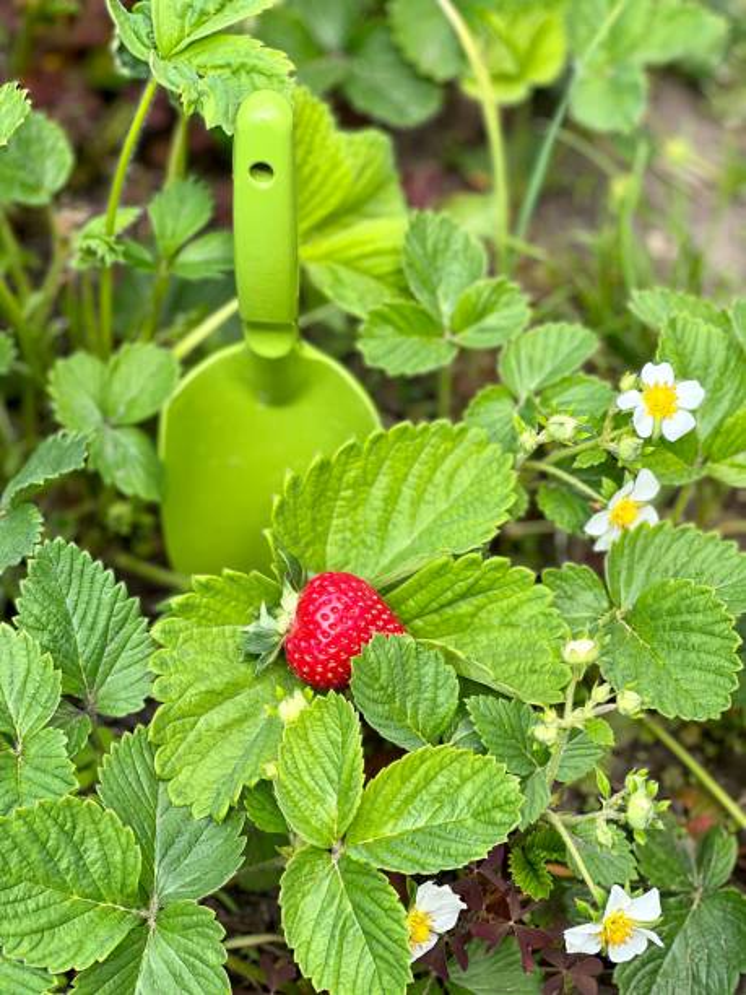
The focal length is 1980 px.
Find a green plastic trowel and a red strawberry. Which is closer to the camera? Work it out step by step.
Green plastic trowel: at (254, 374), depth ≈ 68.8 cm
Red strawberry: at (335, 628), depth ≈ 58.4 cm
Comparison: 58.4 < 68.8
Answer: red strawberry
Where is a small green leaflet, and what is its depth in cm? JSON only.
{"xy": [395, 501], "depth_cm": 63.5}
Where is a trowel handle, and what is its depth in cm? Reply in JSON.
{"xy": [265, 223], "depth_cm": 60.7}
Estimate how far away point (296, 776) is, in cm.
56.7
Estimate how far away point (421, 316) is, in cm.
68.3
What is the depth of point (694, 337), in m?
0.636
